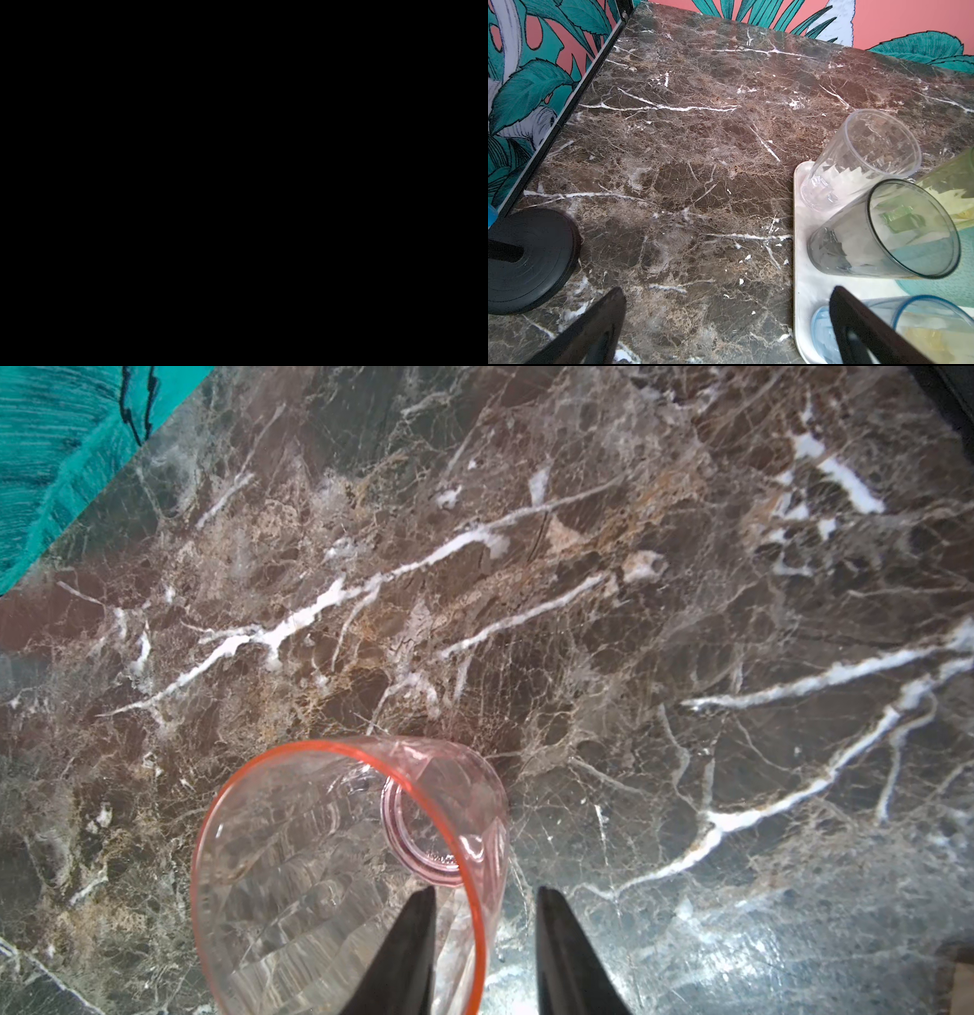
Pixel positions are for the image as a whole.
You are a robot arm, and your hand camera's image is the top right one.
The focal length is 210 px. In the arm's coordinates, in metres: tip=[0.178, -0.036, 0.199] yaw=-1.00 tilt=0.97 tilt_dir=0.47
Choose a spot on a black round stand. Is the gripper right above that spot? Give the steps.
Black round stand: at (520, 262)
Going straight down, the gripper lands at: (704, 298)
Error right in the image: about -0.215 m
Error up in the image: about 0.033 m
Image right, in the arm's axes = (cos(yaw), sin(yaw)) = (cos(-1.00), sin(-1.00)) = (0.540, -0.841)
Image up, in the arm's axes = (-sin(yaw), cos(yaw)) = (0.841, 0.540)
Move = error right * image right + error up * image up = -0.215 * (0.540, -0.841) + 0.033 * (0.841, 0.540) = (-0.088, 0.199) m
Goal = tip + move = (0.178, -0.036) + (-0.088, 0.199) = (0.090, 0.163) m
Distance to move = sqrt((-0.088)^2 + 0.199^2) = 0.218 m
Lined up (within 0.02 m)? 0.218 >= 0.02, so no
